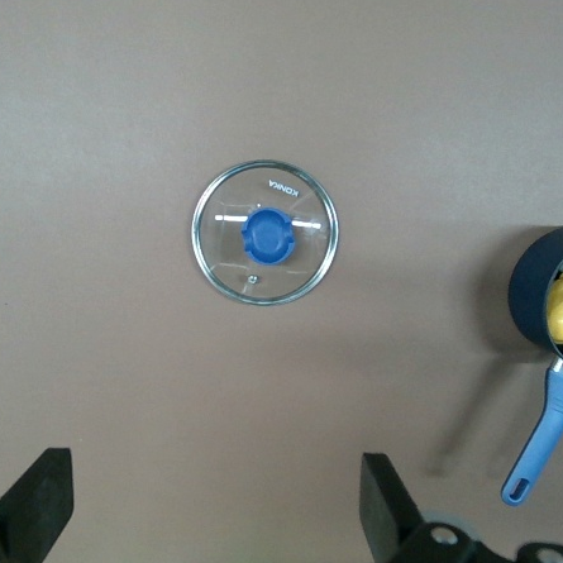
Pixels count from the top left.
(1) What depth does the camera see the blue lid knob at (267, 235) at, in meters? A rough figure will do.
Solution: Around 0.53 m.
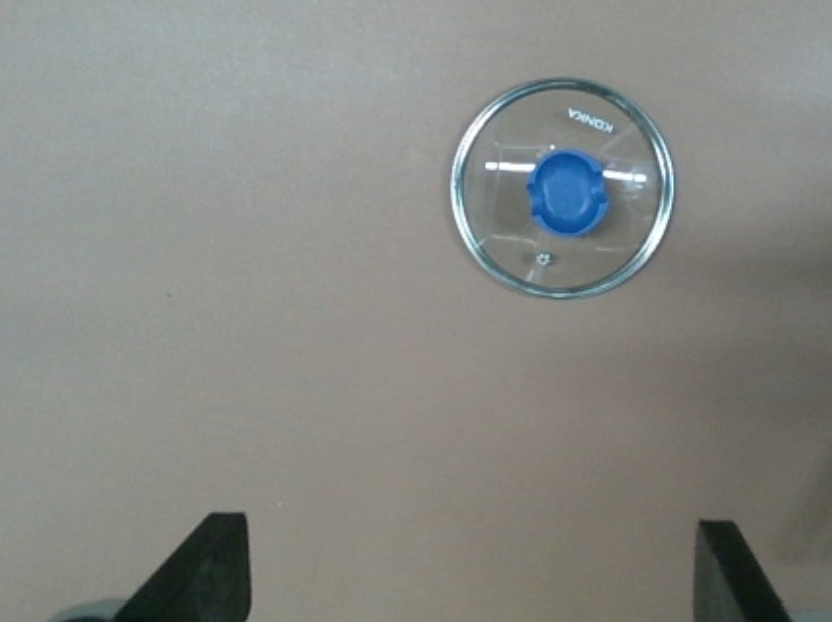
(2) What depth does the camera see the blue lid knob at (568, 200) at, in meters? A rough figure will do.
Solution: Around 0.54 m.
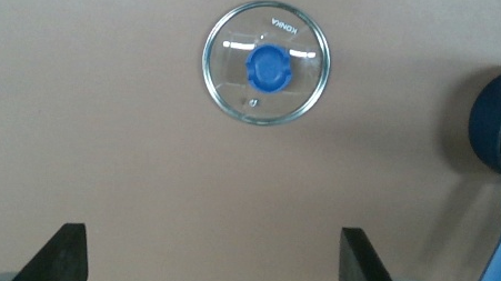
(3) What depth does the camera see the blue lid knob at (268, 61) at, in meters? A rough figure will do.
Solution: Around 0.53 m.
